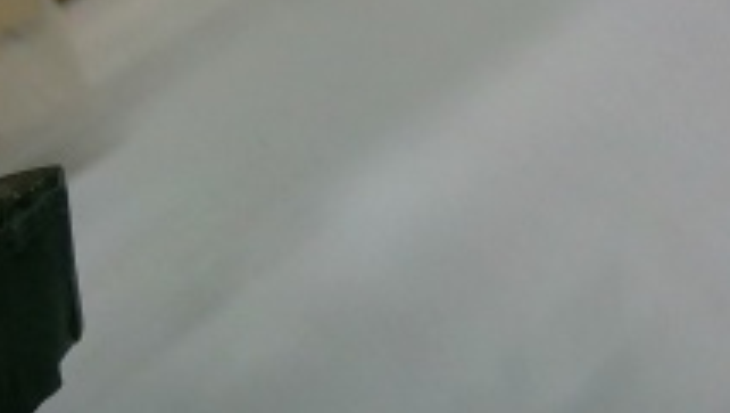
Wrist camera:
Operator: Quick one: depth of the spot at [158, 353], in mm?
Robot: Somewhere near 187 mm.
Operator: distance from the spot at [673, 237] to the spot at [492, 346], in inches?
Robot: Around 2.4 in.
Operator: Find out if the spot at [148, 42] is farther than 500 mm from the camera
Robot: no
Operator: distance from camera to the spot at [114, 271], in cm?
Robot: That's 20.0 cm.
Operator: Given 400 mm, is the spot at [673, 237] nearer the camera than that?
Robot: yes
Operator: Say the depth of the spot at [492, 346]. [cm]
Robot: 18.7 cm from the camera.
